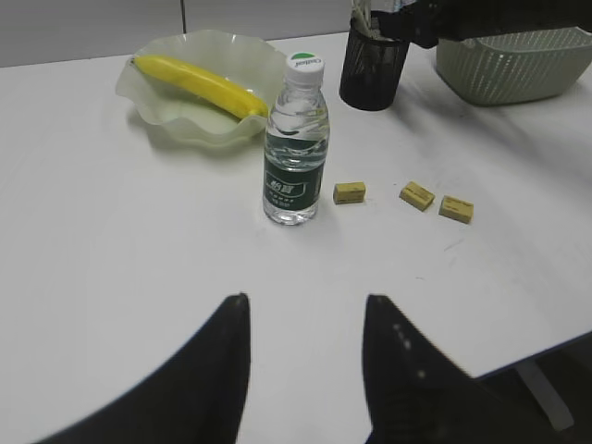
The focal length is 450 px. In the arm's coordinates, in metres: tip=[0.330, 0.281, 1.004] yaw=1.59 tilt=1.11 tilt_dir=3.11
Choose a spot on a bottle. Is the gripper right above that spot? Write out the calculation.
Bottle: pixel (296, 148)
Where the gripper would land: below the image
Error right in the image ≈ 0.011 m
Error up in the image ≈ 0.246 m
Image right, in the arm's axes = (cos(yaw), sin(yaw)) = (cos(1.59), sin(1.59)) = (-0.019, 1.000)
Image up, in the arm's axes = (-sin(yaw), cos(yaw)) = (-1.000, -0.019)
Move = error right × image right + error up × image up = 0.011 × (-0.019, 1.000) + 0.246 × (-1.000, -0.019) = (-0.246, 0.006) m
Target = tip + move = (0.330, 0.281) + (-0.246, 0.006) = (0.084, 0.287) m
Length of the move = √((-0.246)² + 0.006²) = 0.246 m
Lined up (within 0.02 m)? 0.246 ≥ 0.02, so no
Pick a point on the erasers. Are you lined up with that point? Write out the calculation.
Erasers: pixel (416, 194)
Where the gripper would land: below the image
Error right in the image ≈ 0.152 m
Error up in the image ≈ 0.288 m
Image right, in the arm's axes = (cos(yaw), sin(yaw)) = (cos(1.59), sin(1.59)) = (-0.019, 1.000)
Image up, in the arm's axes = (-sin(yaw), cos(yaw)) = (-1.000, -0.019)
Move = error right × image right + error up × image up = 0.152 × (-0.019, 1.000) + 0.288 × (-1.000, -0.019) = (-0.291, 0.147) m
Target = tip + move = (0.330, 0.281) + (-0.291, 0.147) = (0.039, 0.428) m
Length of the move = √((-0.291)² + 0.147²) = 0.326 m
Lined up (within 0.02 m)? 0.326 ≥ 0.02, so no
